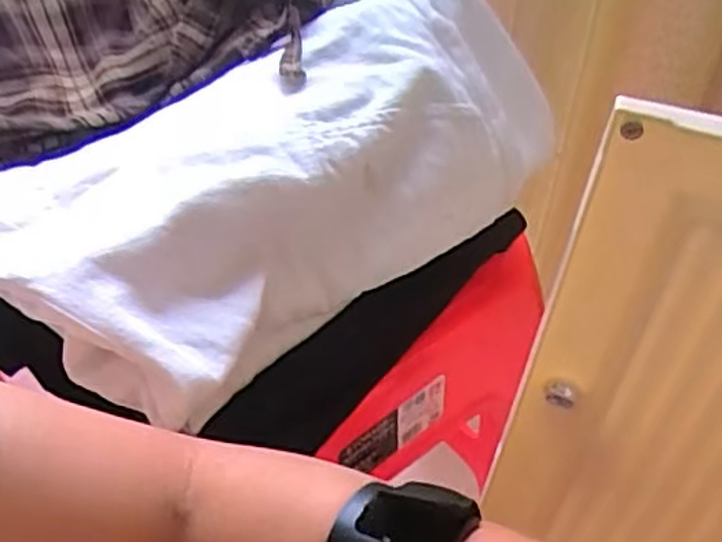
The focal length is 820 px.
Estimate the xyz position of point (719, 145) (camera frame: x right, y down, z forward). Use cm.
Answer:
(9.7, -3.4, 22.7)

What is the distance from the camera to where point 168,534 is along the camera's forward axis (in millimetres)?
245

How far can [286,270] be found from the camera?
0.359m

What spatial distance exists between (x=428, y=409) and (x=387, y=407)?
0.048 m

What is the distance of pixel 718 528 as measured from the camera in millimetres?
318

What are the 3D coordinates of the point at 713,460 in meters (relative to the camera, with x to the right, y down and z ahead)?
(0.126, 0.068, 0.302)

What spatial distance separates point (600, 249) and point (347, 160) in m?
0.133

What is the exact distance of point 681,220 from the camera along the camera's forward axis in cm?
24.7

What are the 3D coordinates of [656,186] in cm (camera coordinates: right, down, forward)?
(8.5, -2.4, 24.2)

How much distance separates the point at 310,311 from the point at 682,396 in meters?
0.161

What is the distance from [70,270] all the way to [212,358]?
6.2 centimetres

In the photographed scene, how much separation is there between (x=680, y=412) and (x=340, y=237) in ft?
0.508

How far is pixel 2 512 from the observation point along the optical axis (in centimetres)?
22.6

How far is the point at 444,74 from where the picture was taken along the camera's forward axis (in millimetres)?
399

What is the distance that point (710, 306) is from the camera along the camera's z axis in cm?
26.7

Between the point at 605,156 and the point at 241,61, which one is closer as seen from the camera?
the point at 605,156

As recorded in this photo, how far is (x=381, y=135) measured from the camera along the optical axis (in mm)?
379

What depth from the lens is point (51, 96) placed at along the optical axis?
402 millimetres

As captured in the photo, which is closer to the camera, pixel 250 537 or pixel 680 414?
pixel 250 537

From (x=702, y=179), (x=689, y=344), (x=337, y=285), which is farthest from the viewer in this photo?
(x=337, y=285)

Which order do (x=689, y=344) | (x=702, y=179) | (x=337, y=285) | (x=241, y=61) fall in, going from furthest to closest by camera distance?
(x=241, y=61)
(x=337, y=285)
(x=689, y=344)
(x=702, y=179)

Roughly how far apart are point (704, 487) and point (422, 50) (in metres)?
0.231

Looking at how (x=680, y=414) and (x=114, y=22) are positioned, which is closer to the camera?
(x=680, y=414)
